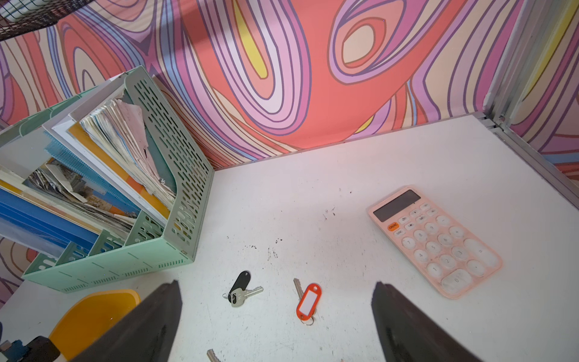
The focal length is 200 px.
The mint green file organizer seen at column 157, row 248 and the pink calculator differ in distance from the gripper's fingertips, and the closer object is the pink calculator.
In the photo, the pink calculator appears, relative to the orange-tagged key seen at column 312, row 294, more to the right.
